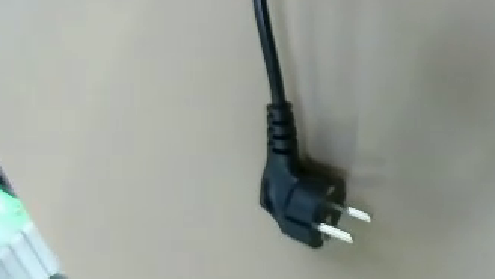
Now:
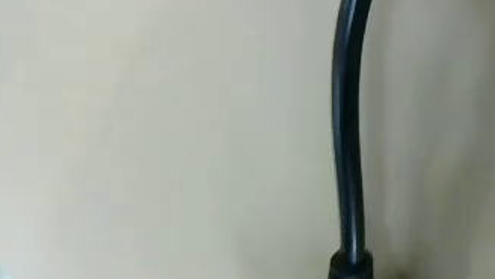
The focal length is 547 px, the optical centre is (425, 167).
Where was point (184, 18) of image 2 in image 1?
[170, 0]
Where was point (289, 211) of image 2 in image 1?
[243, 104]
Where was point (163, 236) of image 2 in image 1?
[162, 147]
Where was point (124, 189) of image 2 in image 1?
[135, 121]
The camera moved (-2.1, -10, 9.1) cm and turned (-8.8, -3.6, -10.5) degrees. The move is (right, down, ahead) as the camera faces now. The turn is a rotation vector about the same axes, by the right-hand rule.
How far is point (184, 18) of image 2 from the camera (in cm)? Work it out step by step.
Match in image 1: (170, 0)
Lens distortion: too large to triangulate
Estimated depth ≈ 15.2 cm
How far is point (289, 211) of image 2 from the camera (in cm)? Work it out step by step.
Match in image 1: (243, 104)
Lens distortion: too large to triangulate
Estimated depth ≈ 16.9 cm
